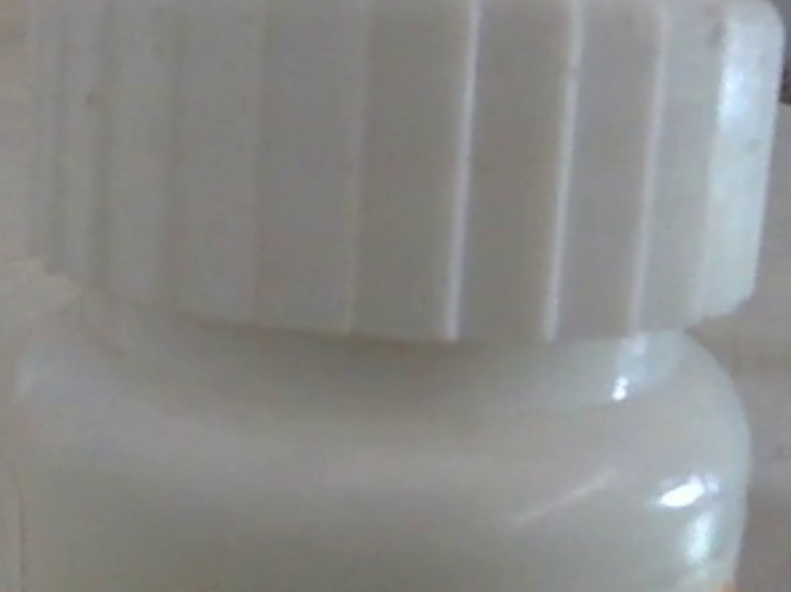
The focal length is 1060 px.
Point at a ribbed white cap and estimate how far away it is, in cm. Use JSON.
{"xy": [400, 151], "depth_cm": 4.8}
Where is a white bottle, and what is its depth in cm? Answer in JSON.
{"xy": [382, 454], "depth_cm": 5.1}
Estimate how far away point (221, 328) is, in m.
0.054
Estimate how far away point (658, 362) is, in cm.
5.8
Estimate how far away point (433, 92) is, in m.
0.047
